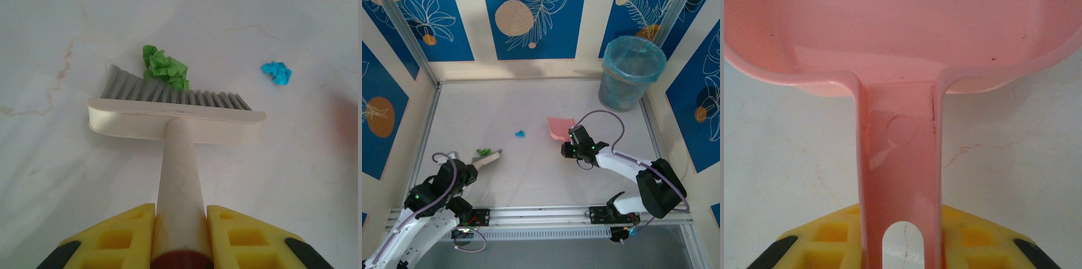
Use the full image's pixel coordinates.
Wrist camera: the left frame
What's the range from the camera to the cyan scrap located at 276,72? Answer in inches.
13.3in
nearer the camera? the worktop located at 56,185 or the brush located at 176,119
the brush
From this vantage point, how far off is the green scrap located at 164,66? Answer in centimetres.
24.0cm
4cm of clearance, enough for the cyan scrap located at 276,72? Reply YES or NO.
YES
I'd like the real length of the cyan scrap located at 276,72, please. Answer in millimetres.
43mm
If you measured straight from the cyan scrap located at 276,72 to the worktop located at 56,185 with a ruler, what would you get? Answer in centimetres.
32.9cm
